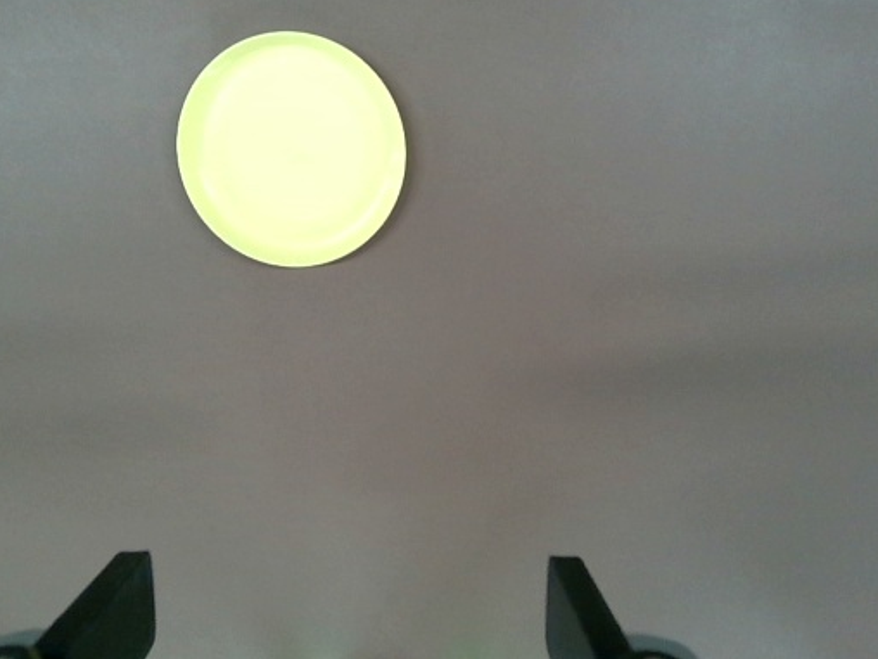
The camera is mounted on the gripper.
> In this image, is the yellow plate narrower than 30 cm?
yes
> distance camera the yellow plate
55.5 cm
